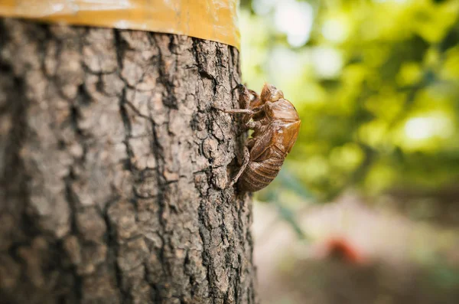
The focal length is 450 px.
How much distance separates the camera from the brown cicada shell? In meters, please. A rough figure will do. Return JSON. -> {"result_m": 0.13}
